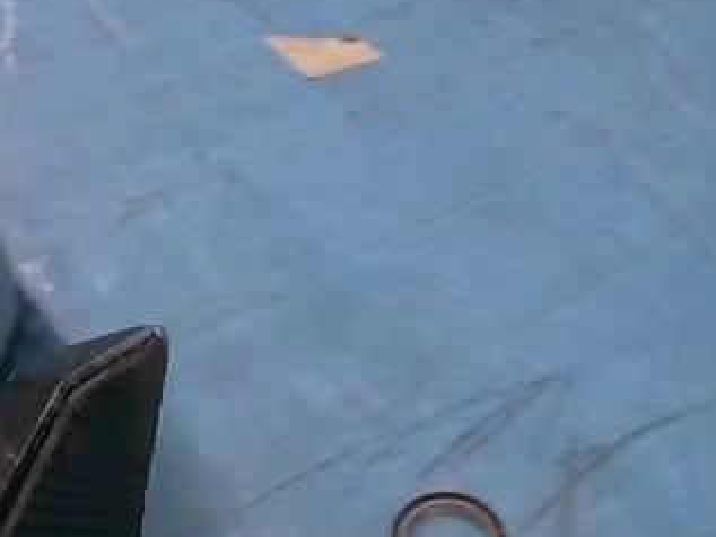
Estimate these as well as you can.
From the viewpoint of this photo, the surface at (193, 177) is 223 mm away.
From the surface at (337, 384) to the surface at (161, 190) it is 74 mm.
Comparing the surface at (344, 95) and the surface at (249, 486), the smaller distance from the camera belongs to the surface at (249, 486).
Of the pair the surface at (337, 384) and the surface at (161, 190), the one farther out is the surface at (161, 190).
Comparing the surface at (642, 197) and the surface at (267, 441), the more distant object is the surface at (642, 197).
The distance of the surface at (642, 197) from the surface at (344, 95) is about 85 mm.
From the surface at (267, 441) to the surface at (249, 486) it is 10 mm.
